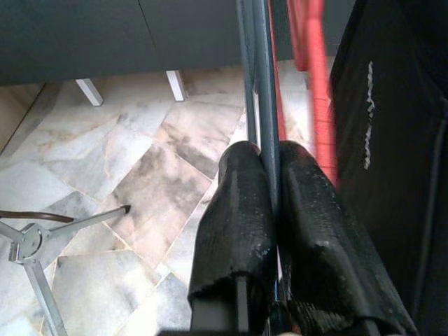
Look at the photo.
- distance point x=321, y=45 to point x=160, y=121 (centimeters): 111.1
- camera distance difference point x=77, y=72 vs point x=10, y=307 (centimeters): 19.5
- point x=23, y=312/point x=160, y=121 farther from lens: point x=160, y=121
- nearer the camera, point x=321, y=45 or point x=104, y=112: point x=321, y=45
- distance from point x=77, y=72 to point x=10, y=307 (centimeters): 77.2
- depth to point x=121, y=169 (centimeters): 103.0
